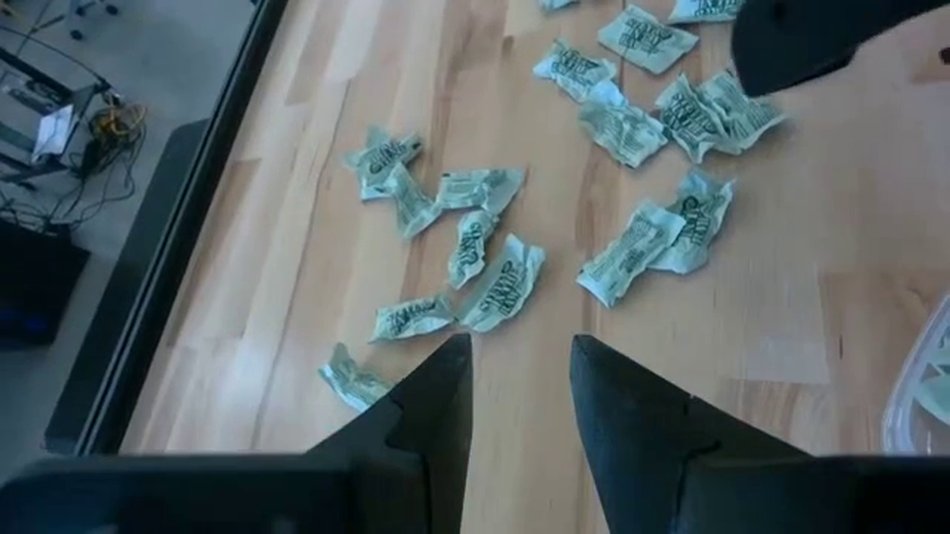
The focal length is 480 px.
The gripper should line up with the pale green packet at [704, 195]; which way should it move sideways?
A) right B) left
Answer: A
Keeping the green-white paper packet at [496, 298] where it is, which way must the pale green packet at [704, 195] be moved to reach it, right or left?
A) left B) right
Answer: A
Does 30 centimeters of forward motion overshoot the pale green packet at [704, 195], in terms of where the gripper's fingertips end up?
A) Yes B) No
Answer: A
